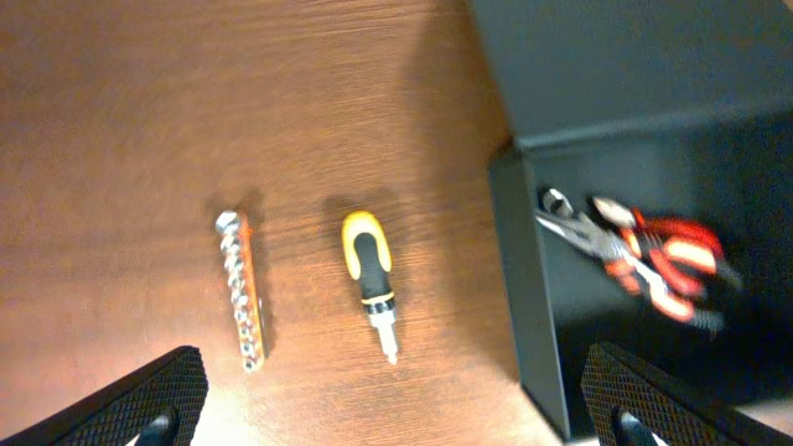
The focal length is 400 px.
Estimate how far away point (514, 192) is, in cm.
26.1
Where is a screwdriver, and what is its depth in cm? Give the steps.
Location: (367, 254)
Edges: (356, 212), (394, 364)
Span in the image = sqrt((394 - 356)**2 + (364 - 212)**2) = 157 px
Physical span ~ 12.3 cm
Depth = focal length * physical span / span in the image = 400 * 12.3 / 157 = 31.3 cm
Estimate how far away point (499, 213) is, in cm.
30.4
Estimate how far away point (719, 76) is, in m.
0.24
